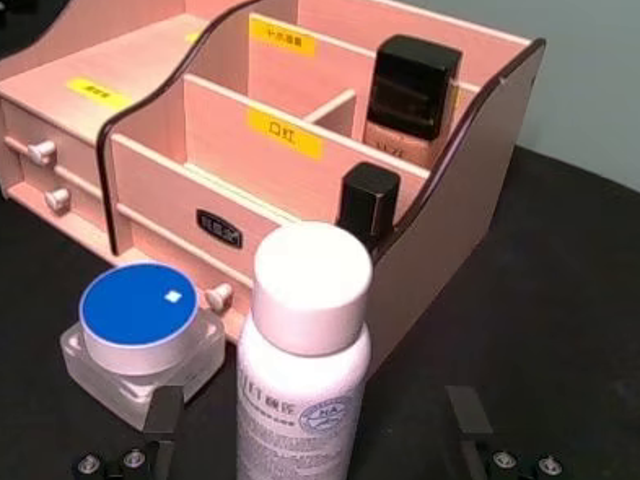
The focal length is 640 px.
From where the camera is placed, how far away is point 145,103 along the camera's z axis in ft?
1.136

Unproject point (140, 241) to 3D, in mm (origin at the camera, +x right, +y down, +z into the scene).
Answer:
(-107, 1, 379)

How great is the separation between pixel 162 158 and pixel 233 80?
10.5cm

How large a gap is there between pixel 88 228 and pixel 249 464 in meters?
0.220

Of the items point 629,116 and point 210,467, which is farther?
point 629,116

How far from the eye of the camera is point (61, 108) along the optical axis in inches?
14.28

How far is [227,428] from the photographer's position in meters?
0.311

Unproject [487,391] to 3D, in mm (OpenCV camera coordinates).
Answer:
(86, 78, 339)

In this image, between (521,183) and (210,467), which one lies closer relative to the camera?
(210,467)

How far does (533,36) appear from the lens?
1.630 ft

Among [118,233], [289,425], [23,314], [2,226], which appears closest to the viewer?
[289,425]

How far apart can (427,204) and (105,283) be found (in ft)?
0.505

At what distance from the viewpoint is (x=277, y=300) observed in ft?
0.597

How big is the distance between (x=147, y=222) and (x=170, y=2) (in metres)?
0.209

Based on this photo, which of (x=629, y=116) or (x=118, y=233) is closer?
(x=118, y=233)

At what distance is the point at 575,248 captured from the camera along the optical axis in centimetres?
43.1

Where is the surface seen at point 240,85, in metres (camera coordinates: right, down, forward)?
(-0.052, -0.101, 0.409)

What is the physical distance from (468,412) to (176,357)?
163 mm

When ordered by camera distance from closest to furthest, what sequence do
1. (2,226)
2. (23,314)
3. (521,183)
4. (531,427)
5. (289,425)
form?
(289,425) → (531,427) → (23,314) → (2,226) → (521,183)

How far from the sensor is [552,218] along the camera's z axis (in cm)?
45.4

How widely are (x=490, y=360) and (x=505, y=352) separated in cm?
1.2

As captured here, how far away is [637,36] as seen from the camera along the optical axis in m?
0.456

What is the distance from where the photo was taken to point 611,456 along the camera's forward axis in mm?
316
